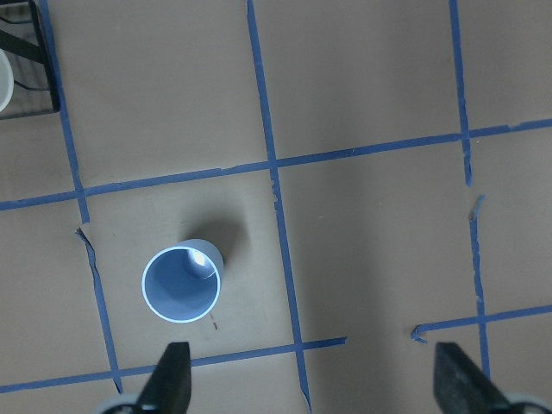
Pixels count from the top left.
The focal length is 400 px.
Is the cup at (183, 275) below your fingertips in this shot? no
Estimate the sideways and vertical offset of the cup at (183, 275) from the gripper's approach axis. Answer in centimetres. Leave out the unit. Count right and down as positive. (-13, 7)
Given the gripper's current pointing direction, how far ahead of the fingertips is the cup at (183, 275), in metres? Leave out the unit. 0.34
